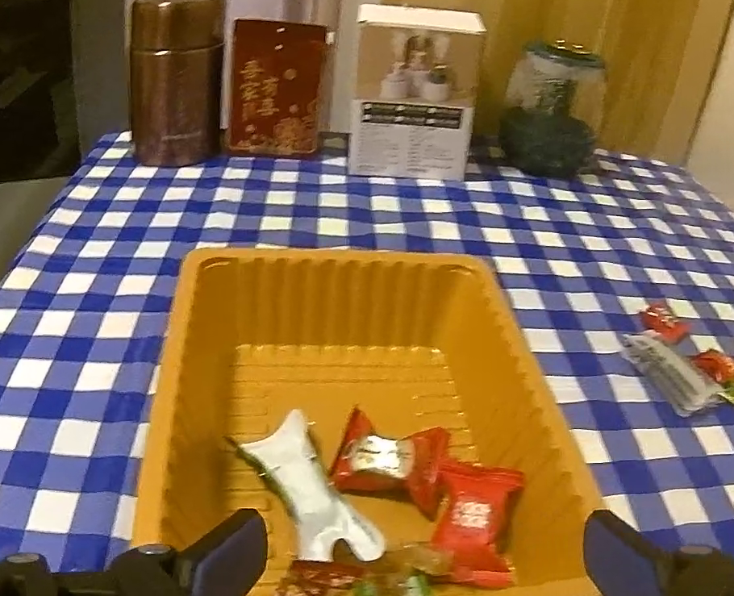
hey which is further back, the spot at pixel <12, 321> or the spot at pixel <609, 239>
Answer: The spot at pixel <609, 239>
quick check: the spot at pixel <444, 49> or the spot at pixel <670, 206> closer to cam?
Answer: The spot at pixel <444, 49>
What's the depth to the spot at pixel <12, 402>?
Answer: ~0.36 metres
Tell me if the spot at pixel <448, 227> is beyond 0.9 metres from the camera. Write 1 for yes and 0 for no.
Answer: 0
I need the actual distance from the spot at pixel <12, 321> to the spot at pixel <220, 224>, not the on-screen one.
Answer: ~0.22 metres
